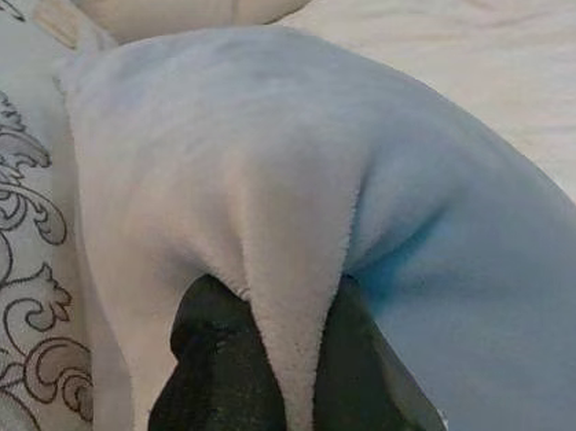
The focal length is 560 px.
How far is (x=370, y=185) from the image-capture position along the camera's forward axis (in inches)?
3.81

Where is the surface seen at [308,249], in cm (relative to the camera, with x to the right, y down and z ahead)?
(0.3, 0.5, 7.8)

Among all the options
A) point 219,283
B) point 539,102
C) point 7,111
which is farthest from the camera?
point 539,102

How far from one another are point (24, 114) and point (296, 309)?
0.263m

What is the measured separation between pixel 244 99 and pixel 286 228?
0.212 ft

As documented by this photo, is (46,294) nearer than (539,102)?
Yes

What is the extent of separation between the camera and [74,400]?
178 mm

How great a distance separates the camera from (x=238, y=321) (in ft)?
0.234

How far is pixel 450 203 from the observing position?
0.115 m

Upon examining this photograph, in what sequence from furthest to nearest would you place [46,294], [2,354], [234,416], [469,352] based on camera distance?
[46,294], [2,354], [469,352], [234,416]

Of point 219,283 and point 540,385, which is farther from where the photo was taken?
point 540,385

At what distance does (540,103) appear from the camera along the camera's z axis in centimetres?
54.1

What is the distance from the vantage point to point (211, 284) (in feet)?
0.268

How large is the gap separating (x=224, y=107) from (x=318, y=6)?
0.876m

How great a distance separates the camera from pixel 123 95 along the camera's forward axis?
8.98 inches

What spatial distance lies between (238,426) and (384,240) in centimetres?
4.8

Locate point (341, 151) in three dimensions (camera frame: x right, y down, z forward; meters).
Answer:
(0.009, -0.011, 0.097)

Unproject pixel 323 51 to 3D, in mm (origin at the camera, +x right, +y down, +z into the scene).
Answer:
(11, -53, 189)

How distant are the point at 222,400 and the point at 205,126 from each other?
0.078 m

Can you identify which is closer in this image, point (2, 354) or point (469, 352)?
point (469, 352)

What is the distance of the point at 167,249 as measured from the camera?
0.356 feet

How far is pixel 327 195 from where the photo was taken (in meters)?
0.086
